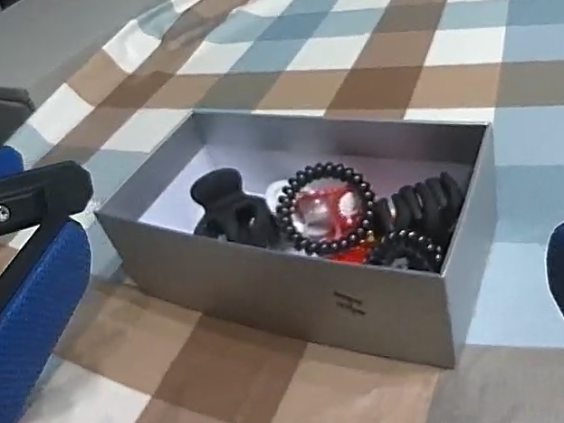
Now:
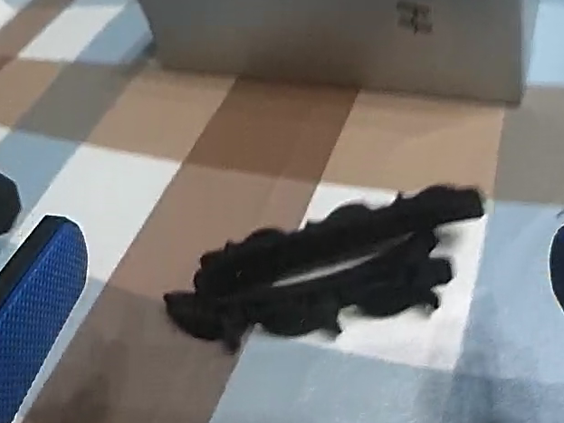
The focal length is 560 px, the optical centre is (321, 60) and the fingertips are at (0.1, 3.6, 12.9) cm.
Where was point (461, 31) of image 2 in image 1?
[394, 316]
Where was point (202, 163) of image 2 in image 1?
[168, 399]
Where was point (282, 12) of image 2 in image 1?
[236, 279]
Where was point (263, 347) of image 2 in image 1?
out of view
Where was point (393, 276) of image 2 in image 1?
out of view
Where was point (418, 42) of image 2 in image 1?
[356, 319]
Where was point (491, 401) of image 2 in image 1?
out of view
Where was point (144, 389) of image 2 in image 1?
out of view
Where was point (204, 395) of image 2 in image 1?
out of view
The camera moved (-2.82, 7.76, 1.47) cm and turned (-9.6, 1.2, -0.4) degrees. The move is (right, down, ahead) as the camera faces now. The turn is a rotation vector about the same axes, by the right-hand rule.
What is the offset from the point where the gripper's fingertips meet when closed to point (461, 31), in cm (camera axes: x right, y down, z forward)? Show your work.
Match in image 1: (394, 316)
Lens distortion: too large to triangulate
Depth by eye ~ 20.5 cm
Right of the camera = (x - centre x) * depth / focal length = (461 - 321) * 20.5 / 560 = 5.1 cm
Down from the camera = (y - centre y) * depth / focal length = (31 - 60) * 20.5 / 560 = -1.1 cm
Offset = (right, down, depth) - fingertips = (5.1, -1.1, 20.5) - (0.1, 3.6, 12.9) = (5.0, -4.7, 7.6) cm
Would the fingertips close on that exact spot? no
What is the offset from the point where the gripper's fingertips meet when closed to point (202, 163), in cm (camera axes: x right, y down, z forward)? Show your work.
Match in image 1: (168, 399)
Lens distortion: too large to triangulate
Depth by eye ~ 22.9 cm
Right of the camera ~ -5.0 cm
Down from the camera ~ 4.3 cm
Offset = (right, down, depth) - fingertips = (-5.0, 4.3, 22.9) - (0.1, 3.6, 12.9) = (-5.1, 0.7, 10.0) cm
Would the fingertips close on that exact spot? no
